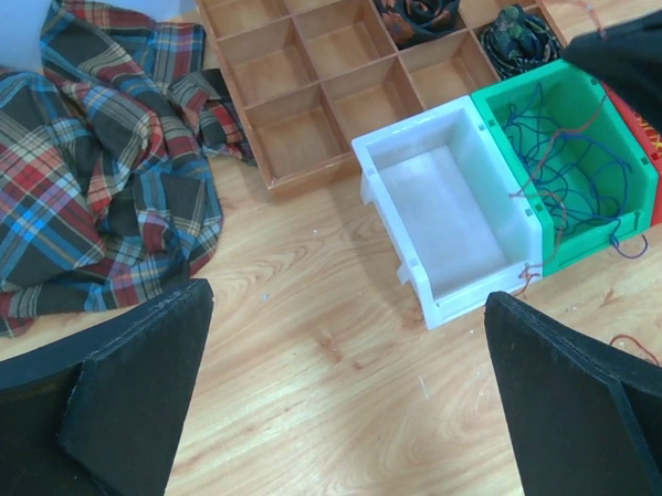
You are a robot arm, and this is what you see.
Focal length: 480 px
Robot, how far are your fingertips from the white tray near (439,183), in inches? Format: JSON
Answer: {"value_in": 14.7}
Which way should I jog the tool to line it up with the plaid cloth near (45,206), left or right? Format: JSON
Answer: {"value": "left"}
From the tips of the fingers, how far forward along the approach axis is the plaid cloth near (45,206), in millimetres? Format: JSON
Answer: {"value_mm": 208}
